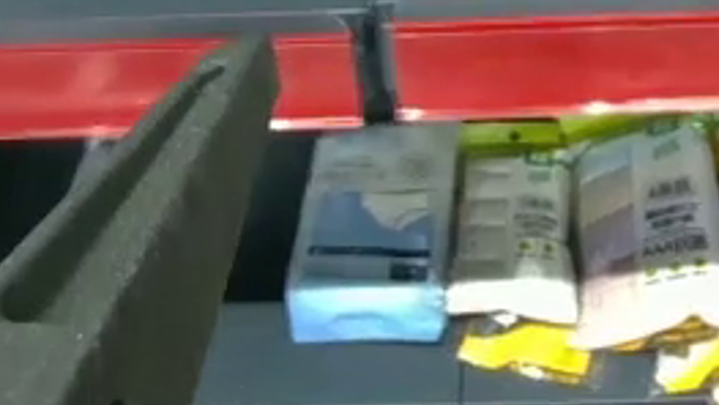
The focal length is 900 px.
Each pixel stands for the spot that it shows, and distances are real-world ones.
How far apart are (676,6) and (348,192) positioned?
441 mm

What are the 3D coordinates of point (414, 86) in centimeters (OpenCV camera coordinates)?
(2.2, -4.5, 35.0)

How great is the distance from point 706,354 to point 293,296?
0.304 metres

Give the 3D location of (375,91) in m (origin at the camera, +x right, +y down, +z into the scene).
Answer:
(0.007, -0.044, 0.363)

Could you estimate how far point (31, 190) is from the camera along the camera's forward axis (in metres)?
0.853

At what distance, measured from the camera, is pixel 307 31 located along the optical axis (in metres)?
0.356

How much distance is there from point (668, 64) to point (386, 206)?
1.339ft

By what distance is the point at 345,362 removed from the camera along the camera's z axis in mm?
707

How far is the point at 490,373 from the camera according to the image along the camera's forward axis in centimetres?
68.0

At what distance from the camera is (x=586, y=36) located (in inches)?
12.81

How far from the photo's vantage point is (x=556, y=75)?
336mm

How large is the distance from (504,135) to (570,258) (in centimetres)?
13.8

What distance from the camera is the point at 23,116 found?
15.92 inches

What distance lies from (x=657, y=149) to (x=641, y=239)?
7.5 centimetres

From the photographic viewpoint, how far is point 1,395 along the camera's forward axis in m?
0.082

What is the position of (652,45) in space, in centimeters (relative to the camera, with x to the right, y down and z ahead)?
(11.0, -5.8, 32.2)

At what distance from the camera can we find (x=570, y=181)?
71.5 centimetres

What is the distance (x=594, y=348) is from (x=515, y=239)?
0.327 feet
